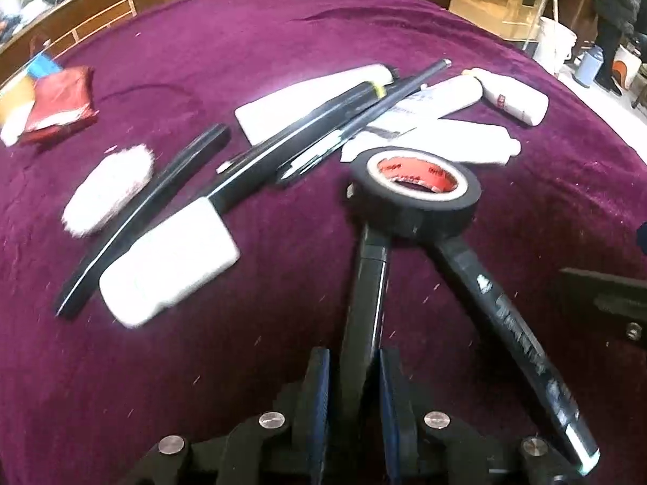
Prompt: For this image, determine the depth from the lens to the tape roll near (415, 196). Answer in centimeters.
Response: It's about 13.7 cm away.

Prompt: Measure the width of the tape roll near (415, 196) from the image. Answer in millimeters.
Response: Looks like 58 mm.

